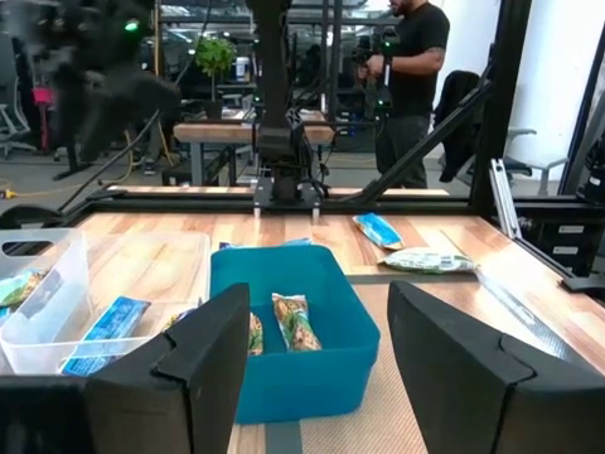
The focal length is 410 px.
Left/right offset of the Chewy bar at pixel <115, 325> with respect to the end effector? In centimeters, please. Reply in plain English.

The lateral move that lines the hand up with the Chewy bar at pixel <115, 325> is 16.7 cm to the left.

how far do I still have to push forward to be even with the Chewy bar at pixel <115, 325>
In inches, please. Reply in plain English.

The forward offset of the Chewy bar at pixel <115, 325> from the gripper's fingertips along the gripper's pointing direction is 8.8 in.

